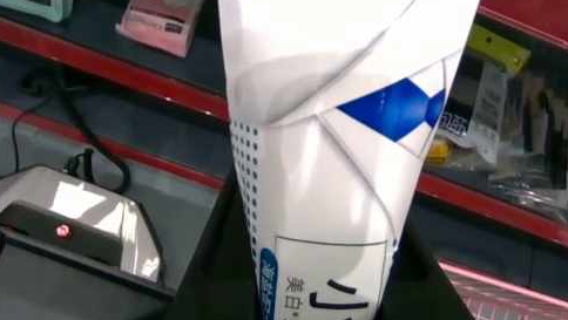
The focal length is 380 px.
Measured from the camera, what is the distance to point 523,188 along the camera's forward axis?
2.343 feet

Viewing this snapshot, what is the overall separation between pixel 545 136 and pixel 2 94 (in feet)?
4.184

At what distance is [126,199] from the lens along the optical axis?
0.866 meters

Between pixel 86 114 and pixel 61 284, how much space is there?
0.960 meters

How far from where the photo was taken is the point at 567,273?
1.202m

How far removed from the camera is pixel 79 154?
0.994 m

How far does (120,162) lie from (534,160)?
0.985 meters

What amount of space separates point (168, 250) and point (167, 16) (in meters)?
0.649

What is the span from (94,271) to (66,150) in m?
0.983

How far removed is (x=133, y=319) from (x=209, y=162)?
861mm

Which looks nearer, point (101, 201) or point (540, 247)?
point (101, 201)

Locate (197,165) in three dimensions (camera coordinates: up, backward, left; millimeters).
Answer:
(-18, -1064, 242)

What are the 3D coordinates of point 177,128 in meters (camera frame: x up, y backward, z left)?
(0.089, -1.079, 0.302)

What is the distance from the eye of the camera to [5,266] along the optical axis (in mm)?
216

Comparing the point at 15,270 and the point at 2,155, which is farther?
the point at 2,155

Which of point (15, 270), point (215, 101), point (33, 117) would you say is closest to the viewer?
point (15, 270)

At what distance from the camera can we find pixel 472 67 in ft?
2.201

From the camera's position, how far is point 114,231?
2.758 feet

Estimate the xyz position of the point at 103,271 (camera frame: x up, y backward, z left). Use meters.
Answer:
(-0.069, -0.228, 0.111)

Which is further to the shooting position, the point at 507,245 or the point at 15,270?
the point at 507,245

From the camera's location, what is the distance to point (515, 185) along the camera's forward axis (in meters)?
0.711

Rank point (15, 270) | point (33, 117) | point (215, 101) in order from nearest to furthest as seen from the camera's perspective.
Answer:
point (15, 270) → point (215, 101) → point (33, 117)

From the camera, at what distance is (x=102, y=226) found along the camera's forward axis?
2.754ft
